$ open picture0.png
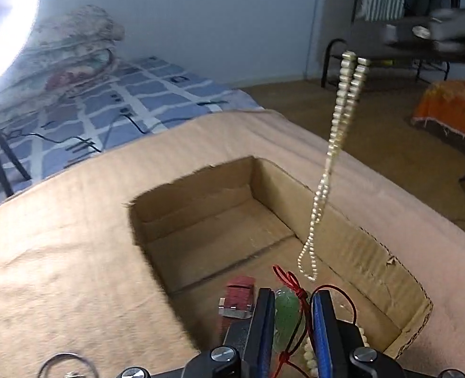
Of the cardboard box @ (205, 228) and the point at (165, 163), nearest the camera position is the cardboard box @ (205, 228).
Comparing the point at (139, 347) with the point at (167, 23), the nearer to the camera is the point at (139, 347).
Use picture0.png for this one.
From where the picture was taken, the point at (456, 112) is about 118 cm away.
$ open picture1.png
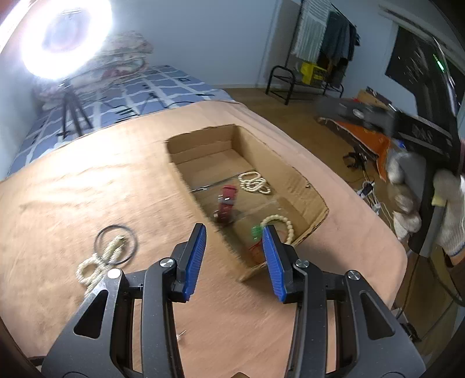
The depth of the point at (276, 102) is 172 cm.
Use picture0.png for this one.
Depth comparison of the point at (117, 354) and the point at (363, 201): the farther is the point at (363, 201).
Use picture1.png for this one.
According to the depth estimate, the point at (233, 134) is 39 cm from the camera.
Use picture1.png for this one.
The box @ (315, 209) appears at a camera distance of 27 cm.
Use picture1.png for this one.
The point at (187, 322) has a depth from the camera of 16 cm.
